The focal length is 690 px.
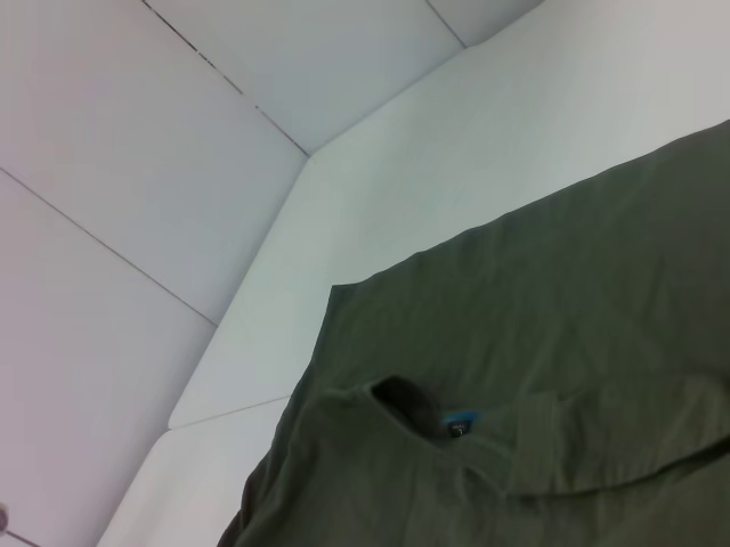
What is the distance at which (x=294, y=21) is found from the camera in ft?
3.625

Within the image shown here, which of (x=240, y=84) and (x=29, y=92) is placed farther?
(x=240, y=84)

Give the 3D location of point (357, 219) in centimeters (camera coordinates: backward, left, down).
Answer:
(-94.8, 1.9, -7.8)

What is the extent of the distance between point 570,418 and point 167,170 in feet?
2.860

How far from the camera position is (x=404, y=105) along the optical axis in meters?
1.108

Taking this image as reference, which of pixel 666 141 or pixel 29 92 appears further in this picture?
pixel 29 92

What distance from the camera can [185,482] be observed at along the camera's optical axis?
2.692ft

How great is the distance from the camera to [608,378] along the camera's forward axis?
0.431 meters

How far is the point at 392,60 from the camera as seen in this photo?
3.651 ft

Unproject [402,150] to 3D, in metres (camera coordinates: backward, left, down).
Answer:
(-0.989, -0.044, -0.179)

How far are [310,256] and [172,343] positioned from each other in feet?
0.875

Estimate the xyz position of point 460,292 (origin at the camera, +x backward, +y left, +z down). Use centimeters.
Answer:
(-62.6, -8.1, 1.5)

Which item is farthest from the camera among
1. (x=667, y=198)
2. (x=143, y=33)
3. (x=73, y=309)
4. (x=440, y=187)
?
(x=143, y=33)

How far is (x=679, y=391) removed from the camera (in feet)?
1.266

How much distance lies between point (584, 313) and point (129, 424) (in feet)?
2.403

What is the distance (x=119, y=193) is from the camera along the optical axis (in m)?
1.066

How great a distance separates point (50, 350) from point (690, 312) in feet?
2.706

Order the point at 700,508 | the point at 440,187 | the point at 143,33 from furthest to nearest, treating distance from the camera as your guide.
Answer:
the point at 143,33 > the point at 440,187 > the point at 700,508

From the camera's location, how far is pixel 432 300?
0.652m

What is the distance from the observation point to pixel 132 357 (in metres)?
1.022

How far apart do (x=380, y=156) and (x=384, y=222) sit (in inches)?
8.05

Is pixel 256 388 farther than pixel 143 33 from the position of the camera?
No

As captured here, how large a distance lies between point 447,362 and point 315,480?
6.14 inches
